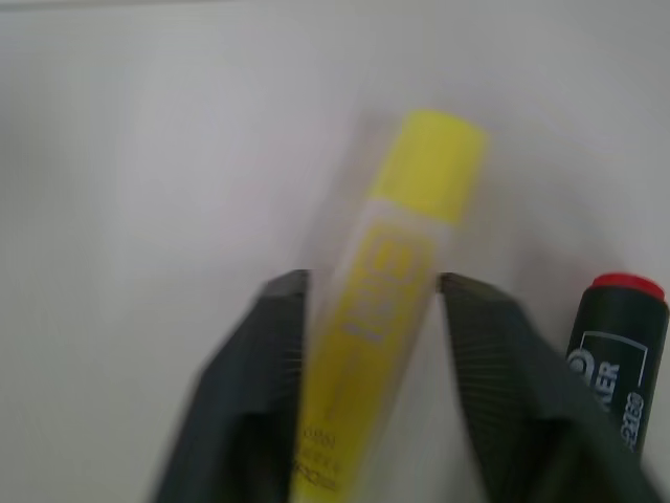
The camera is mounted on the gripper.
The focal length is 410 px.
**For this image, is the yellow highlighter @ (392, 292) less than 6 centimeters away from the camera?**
Nope

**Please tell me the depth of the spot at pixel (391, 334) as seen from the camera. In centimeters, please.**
9.3

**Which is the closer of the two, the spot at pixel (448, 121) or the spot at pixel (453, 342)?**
spot at pixel (453, 342)

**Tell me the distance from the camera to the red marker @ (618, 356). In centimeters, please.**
10.3

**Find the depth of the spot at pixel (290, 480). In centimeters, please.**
6.9

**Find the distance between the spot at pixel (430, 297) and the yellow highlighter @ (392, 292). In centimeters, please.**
1.1

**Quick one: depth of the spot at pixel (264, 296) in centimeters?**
8.4

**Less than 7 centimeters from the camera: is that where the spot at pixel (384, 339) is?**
Nope

